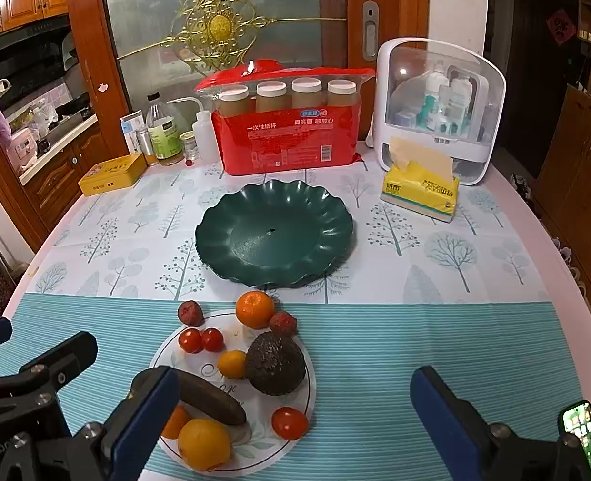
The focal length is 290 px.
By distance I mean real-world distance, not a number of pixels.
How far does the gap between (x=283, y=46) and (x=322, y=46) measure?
0.310 feet

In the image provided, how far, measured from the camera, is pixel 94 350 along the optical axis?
0.389 feet

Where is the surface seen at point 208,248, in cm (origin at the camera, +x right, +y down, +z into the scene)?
(-12.8, 0.9, 41.8)

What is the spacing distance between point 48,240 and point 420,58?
0.93 meters

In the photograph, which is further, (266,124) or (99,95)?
(99,95)

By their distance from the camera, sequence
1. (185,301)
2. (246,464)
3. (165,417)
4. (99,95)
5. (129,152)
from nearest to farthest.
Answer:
1. (165,417)
2. (246,464)
3. (185,301)
4. (99,95)
5. (129,152)

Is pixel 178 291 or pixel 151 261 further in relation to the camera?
pixel 151 261

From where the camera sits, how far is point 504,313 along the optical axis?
0.32m

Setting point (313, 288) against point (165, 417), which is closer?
point (165, 417)

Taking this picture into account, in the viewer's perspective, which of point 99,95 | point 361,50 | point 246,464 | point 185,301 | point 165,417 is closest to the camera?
point 165,417

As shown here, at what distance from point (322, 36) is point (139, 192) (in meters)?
0.57

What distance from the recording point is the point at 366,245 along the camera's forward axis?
0.43m

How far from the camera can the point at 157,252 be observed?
1.470 ft

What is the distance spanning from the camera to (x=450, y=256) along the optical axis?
0.41 meters

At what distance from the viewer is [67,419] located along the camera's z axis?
23.5cm

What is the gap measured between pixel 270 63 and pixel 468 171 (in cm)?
45.6

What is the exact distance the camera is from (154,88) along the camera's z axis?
25.81 inches

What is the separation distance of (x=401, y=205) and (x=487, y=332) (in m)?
0.27

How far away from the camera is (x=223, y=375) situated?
0.29 meters

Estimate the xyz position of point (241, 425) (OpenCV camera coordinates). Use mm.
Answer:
(-56, 187, 249)

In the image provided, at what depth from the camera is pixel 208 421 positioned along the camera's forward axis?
22.3cm

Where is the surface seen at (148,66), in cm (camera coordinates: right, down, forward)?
(-38.4, -48.5, 60.9)

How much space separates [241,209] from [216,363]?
27.3cm
